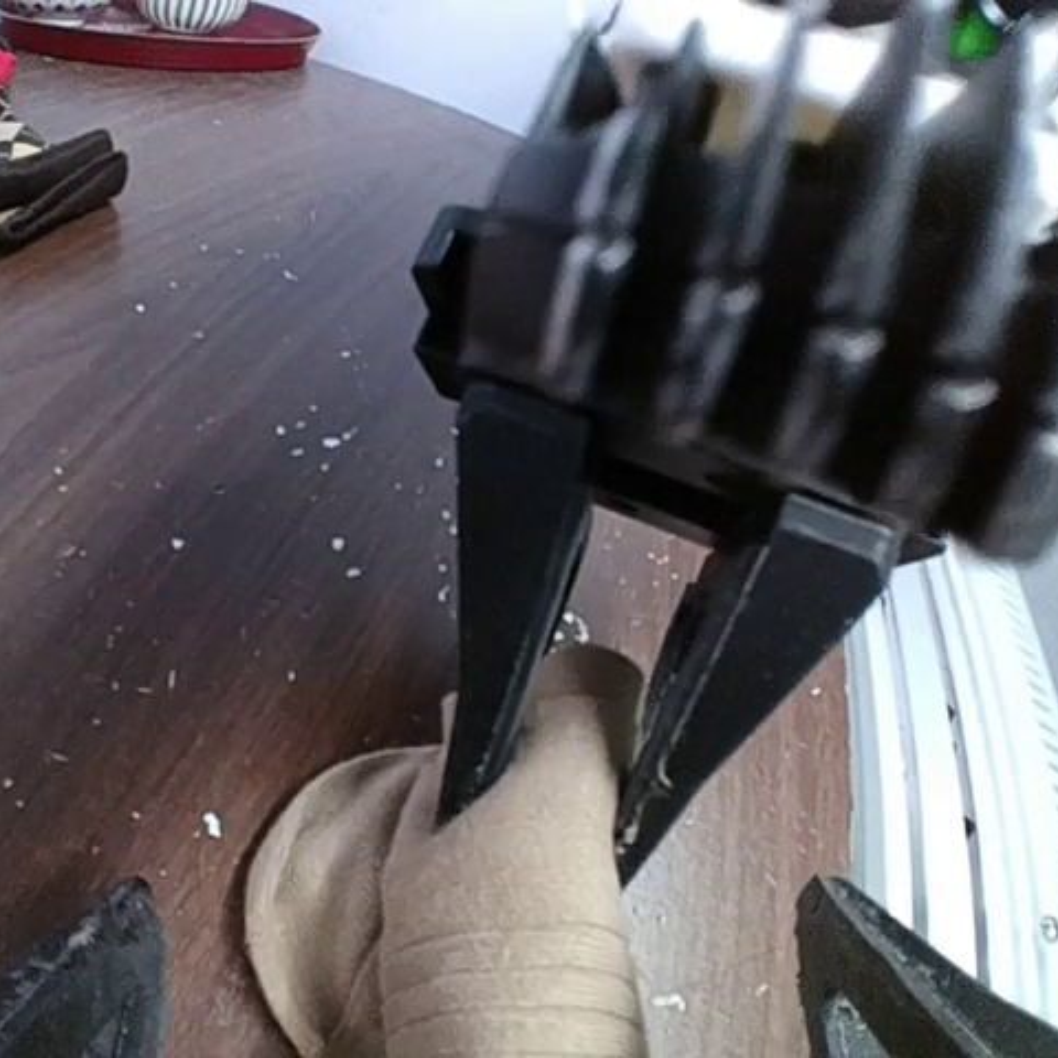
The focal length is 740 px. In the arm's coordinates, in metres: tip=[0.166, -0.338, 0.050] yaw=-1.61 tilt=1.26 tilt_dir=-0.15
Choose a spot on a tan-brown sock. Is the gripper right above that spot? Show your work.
Tan-brown sock: pixel (503, 946)
Where the gripper would land: (482, 930)
Gap right in the picture ≈ 0.002 m
Gap up in the picture ≈ -0.003 m
Picture right, in the arm's axes = (cos(yaw), sin(yaw)) = (cos(-1.61), sin(-1.61)) = (-0.039, -0.999)
Picture up, in the arm's axes = (-sin(yaw), cos(yaw)) = (0.999, -0.039)
Move = gap right * picture right + gap up * picture up = 0.002 * (-0.039, -0.999) + (-0.003) * (0.999, -0.039) = (-0.003, -0.002) m
Target = tip + move = (0.166, -0.338) + (-0.003, -0.002) = (0.163, -0.340) m
Distance to move = sqrt((-0.003)^2 + (-0.002)^2) = 0.004 m
Lined up (within 0.02 m)? 0.004 < 0.02, so yes
